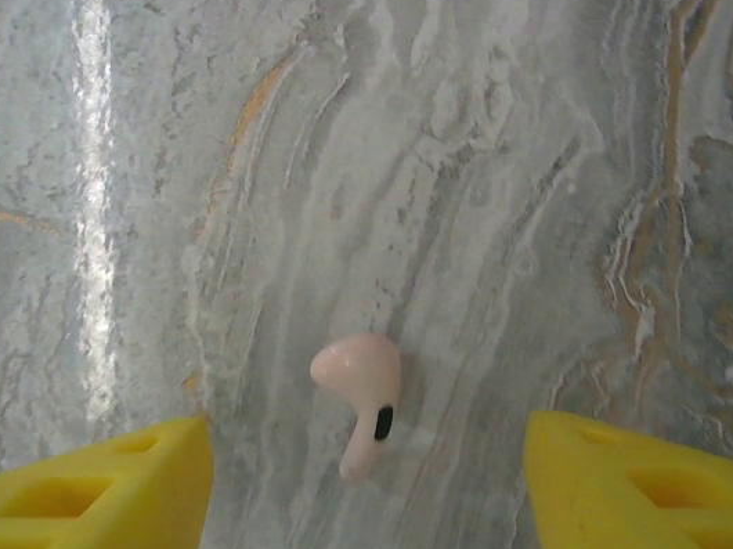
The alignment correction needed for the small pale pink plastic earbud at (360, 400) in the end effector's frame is 0.001 meters left and 0.004 meters up.
